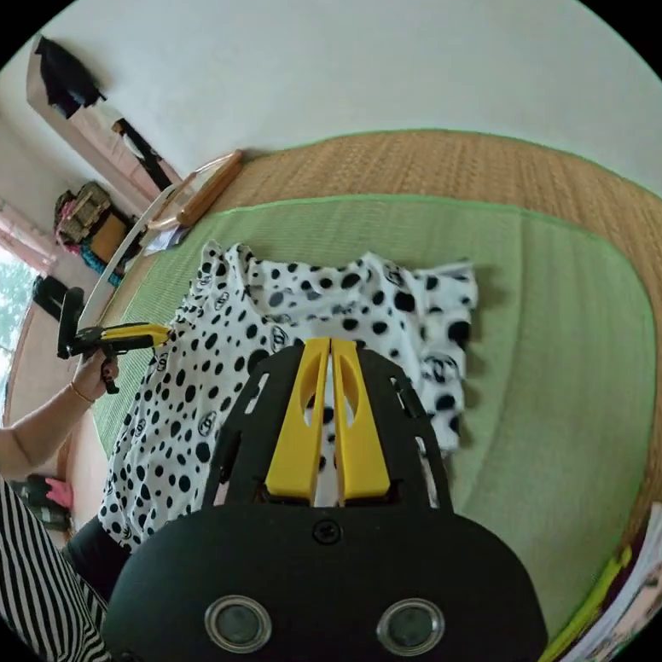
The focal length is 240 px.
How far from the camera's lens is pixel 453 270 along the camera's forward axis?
239 mm

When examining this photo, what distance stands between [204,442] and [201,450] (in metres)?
0.012

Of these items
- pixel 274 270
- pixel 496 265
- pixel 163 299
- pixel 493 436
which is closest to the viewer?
pixel 493 436

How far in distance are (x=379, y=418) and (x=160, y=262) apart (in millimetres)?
845

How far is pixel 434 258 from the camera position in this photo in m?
0.282

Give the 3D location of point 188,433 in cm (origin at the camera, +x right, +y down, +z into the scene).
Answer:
(-21.1, 14.8, 29.3)

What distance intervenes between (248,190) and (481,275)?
61.0cm

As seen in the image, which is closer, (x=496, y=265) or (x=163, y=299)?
(x=496, y=265)

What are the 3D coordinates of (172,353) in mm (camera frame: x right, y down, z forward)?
(-300, 38, 393)

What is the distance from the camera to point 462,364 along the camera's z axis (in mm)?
207

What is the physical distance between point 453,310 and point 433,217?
0.162 meters

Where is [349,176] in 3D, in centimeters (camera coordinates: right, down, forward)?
(3.7, -31.1, 42.7)

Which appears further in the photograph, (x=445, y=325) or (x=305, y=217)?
(x=305, y=217)

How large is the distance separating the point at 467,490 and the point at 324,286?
0.285m

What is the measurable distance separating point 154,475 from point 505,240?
0.621 metres

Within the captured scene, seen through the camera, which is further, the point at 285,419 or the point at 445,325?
the point at 445,325

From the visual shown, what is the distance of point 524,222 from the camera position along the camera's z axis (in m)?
0.249

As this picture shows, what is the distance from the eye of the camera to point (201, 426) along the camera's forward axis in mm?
287

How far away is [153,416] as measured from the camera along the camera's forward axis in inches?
13.86

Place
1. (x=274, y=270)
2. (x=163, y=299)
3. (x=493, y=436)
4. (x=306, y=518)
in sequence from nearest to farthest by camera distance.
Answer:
1. (x=306, y=518)
2. (x=493, y=436)
3. (x=274, y=270)
4. (x=163, y=299)

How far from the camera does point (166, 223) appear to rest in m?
0.627

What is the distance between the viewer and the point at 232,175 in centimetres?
66.1

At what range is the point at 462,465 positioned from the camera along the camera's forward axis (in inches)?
6.91
